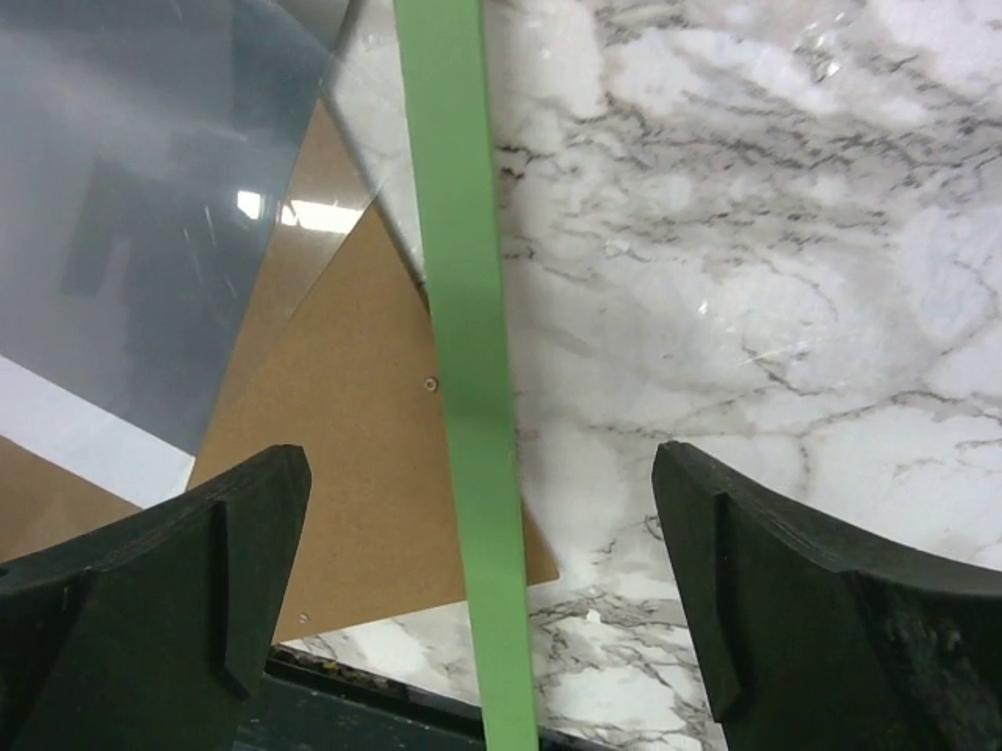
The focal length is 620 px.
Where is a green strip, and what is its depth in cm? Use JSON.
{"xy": [443, 61], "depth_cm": 14.7}
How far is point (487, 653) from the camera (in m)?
0.228
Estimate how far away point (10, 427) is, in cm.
24.4
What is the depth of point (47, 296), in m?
0.216
